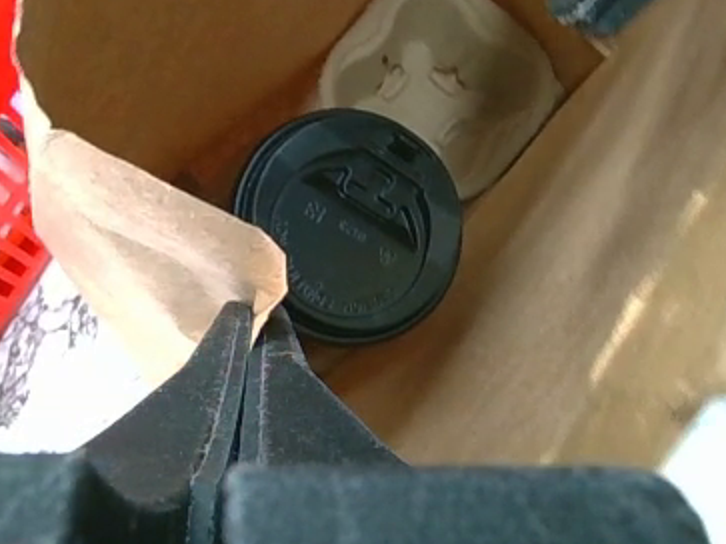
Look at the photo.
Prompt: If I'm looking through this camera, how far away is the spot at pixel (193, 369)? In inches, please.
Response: 4 in

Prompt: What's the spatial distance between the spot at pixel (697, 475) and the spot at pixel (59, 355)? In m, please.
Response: 0.34 m

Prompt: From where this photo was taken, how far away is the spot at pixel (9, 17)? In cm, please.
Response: 37 cm

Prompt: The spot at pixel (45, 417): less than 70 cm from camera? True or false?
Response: true

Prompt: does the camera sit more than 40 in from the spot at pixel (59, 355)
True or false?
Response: false

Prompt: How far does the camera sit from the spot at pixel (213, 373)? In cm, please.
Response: 11 cm

